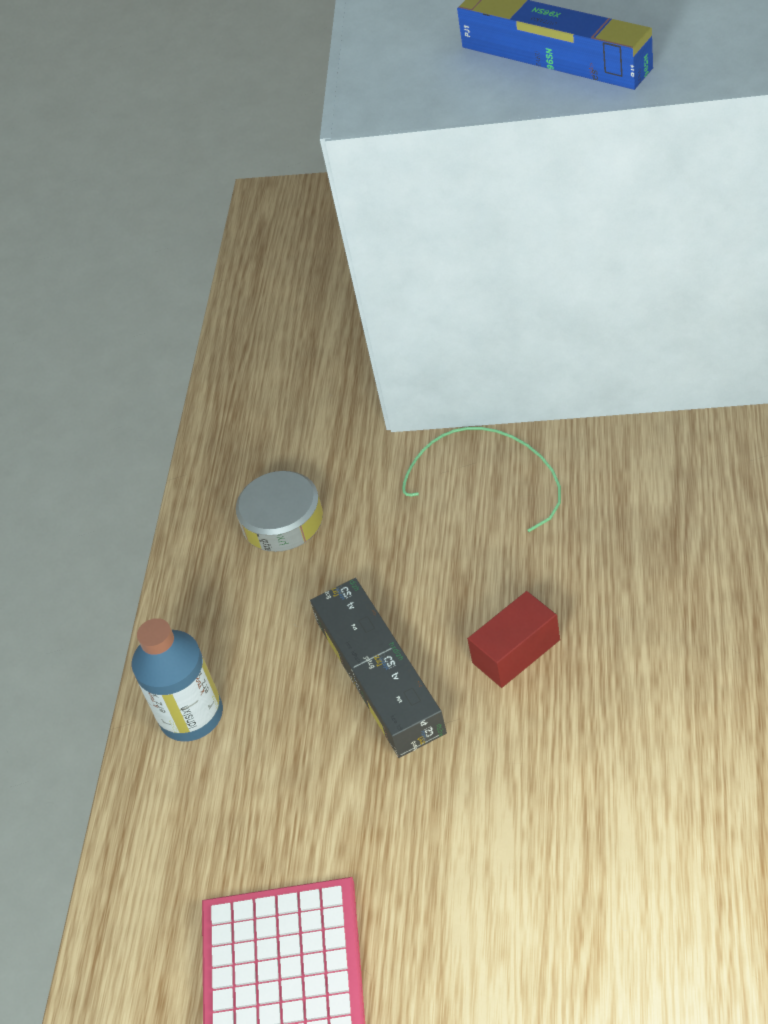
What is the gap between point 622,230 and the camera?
4.792 ft

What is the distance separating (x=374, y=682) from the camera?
143.2 cm

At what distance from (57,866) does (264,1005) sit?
3.666ft

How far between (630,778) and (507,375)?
0.449 m

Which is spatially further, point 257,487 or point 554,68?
point 257,487

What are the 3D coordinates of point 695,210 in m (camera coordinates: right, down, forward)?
(0.283, -0.274, 1.439)

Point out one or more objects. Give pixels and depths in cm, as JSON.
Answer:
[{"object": "bottle", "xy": [176, 681], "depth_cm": 140.1}, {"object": "box", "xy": [378, 668], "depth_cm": 144.1}]

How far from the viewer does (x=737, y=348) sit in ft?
5.144

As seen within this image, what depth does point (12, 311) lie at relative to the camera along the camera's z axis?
315.6cm

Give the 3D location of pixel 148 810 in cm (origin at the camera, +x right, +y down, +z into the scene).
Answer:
(-21.2, 26.9, 142.8)

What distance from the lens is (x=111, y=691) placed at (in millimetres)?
2509

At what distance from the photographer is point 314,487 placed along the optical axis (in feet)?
5.267

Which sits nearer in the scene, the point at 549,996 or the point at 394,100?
the point at 549,996

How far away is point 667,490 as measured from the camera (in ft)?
5.157

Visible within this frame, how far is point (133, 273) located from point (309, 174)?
1248 mm

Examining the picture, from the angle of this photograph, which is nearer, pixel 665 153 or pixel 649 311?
pixel 665 153

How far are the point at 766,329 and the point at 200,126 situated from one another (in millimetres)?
2170

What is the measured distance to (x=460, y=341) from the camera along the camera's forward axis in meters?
1.577
